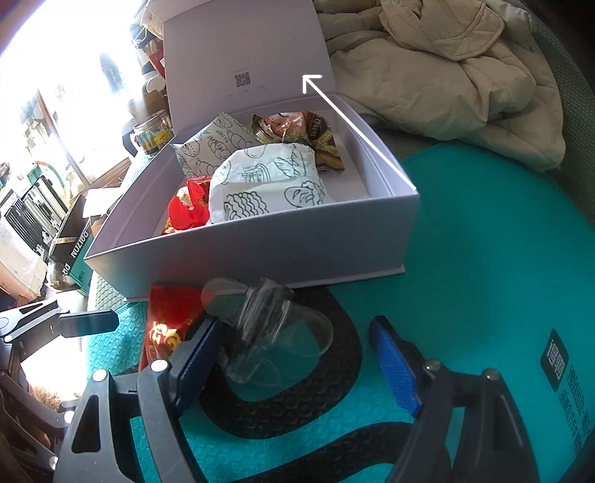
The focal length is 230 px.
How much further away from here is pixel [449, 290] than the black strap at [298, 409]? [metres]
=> 0.020
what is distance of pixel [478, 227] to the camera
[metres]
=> 0.144
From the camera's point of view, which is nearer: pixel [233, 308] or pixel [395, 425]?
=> pixel [395, 425]
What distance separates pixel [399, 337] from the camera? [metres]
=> 0.091
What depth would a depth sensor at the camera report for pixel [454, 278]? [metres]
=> 0.126
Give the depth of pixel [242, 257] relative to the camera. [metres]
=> 0.119
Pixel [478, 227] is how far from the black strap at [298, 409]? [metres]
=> 0.189
